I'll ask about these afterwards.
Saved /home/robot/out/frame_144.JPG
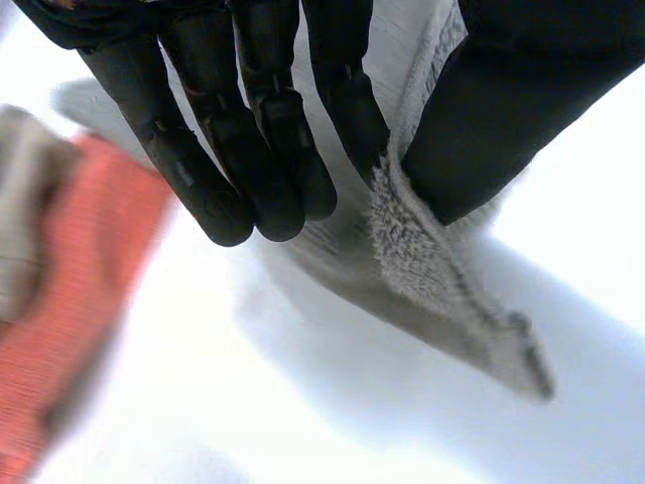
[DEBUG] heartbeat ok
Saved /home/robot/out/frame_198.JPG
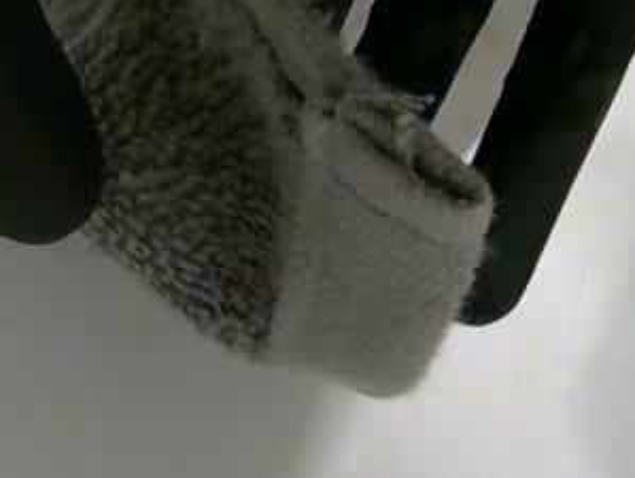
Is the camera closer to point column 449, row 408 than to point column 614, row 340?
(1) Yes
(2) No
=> 1
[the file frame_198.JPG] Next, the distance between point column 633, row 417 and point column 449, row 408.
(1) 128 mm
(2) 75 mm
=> 2
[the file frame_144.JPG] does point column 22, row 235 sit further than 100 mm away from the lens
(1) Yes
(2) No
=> 1
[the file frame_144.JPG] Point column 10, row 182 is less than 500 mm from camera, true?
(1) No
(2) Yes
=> 2
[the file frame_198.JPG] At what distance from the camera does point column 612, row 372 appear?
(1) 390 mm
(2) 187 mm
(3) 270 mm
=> 3
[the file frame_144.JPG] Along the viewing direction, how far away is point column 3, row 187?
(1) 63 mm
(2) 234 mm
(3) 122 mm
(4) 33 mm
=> 2
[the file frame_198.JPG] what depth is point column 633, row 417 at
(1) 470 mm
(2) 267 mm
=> 2
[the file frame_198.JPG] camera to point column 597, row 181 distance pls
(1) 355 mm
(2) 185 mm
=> 1
